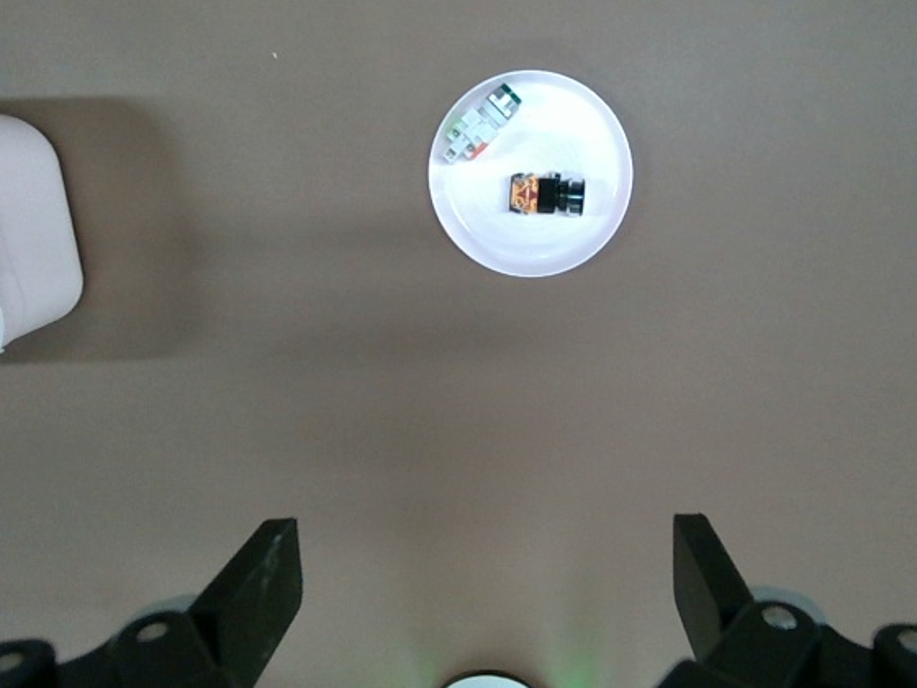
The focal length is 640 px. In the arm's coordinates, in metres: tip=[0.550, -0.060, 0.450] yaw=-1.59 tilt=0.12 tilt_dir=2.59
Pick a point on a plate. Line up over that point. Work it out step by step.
Plate: at (541, 254)
Where the gripper would land: (541, 257)
Error right in the picture ≈ 0.001 m
Error up in the picture ≈ 0.002 m
Picture right, in the arm's axes = (cos(yaw), sin(yaw)) = (cos(-1.59), sin(-1.59)) = (-0.019, -1.000)
Picture up, in the arm's axes = (-sin(yaw), cos(yaw)) = (1.000, -0.019)
Move = error right × picture right + error up × picture up = 0.001 × (-0.019, -1.000) + 0.002 × (1.000, -0.019) = (0.002, -0.001) m
Goal = tip + move = (0.550, -0.060) + (0.002, -0.001) = (0.552, -0.061) m
Length of the move = √(0.002² + (-0.001)²) = 0.002 m
Lined up before moving (within 0.02 m)? 0.002 < 0.02, so yes
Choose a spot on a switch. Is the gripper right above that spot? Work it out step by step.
Switch: at (544, 194)
Where the gripper would land: (541, 257)
Error right in the picture ≈ 0.005 m
Error up in the picture ≈ 0.061 m
Picture right, in the arm's axes = (cos(yaw), sin(yaw)) = (cos(-1.59), sin(-1.59)) = (-0.019, -1.000)
Picture up, in the arm's axes = (-sin(yaw), cos(yaw)) = (1.000, -0.019)
Move = error right × picture right + error up × picture up = 0.005 × (-0.019, -1.000) + 0.061 × (1.000, -0.019) = (0.061, -0.006) m
Goal = tip + move = (0.550, -0.060) + (0.061, -0.006) = (0.611, -0.066) m
Length of the move = √(0.061² + (-0.006)²) = 0.061 m
Lined up (within 0.02 m)? 0.061 ≥ 0.02, so no
